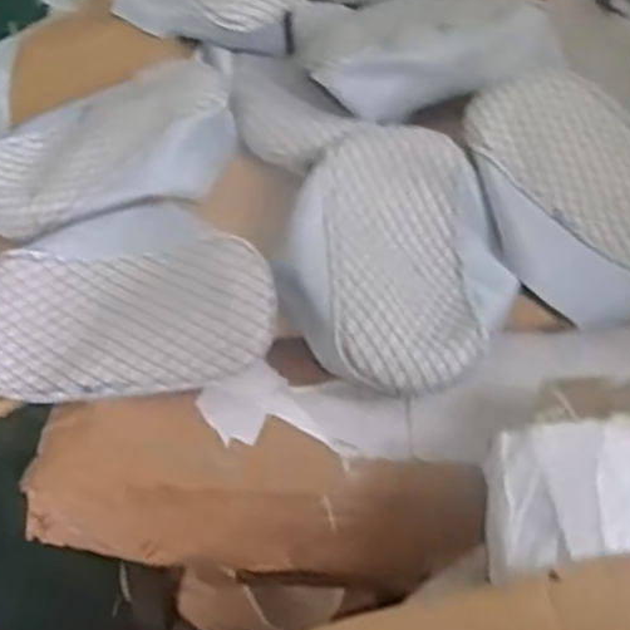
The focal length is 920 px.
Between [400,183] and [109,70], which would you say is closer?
[400,183]

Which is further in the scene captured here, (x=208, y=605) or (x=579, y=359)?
(x=208, y=605)

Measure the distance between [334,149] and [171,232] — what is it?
0.656ft

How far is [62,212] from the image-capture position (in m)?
0.969

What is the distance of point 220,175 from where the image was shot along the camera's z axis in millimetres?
995

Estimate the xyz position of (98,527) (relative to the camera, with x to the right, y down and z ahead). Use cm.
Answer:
(-19.6, 18.9, 85.1)

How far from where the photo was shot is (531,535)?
29.01 inches

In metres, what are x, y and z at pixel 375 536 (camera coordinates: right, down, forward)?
(0.054, 0.194, 0.848)

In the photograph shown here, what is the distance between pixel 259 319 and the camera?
84.1 cm

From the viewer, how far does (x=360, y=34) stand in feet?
3.650

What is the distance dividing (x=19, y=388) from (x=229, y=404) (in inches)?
8.17

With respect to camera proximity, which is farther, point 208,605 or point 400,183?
point 208,605

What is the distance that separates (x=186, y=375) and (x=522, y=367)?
1.012 feet

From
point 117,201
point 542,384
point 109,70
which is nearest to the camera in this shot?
point 542,384

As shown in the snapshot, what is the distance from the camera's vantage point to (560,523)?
28.98 inches

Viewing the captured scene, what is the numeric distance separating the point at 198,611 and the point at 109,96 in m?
0.674

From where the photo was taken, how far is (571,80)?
0.979 m

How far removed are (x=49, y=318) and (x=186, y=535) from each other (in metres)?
0.252

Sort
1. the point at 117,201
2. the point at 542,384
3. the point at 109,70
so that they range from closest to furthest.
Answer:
the point at 542,384
the point at 117,201
the point at 109,70

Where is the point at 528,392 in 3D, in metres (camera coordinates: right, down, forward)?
(0.192, 0.067, 0.845)

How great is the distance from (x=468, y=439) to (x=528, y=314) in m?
0.161

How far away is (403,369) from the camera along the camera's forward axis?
84.5 centimetres

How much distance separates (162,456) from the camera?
33.48 inches
